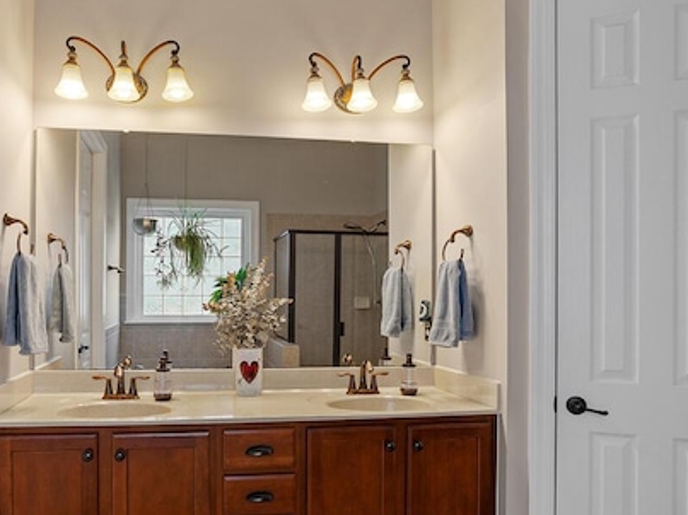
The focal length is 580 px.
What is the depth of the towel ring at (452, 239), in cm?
257.0
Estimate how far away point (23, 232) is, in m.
2.29
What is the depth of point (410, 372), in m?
2.74
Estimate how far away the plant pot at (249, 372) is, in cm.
265.0
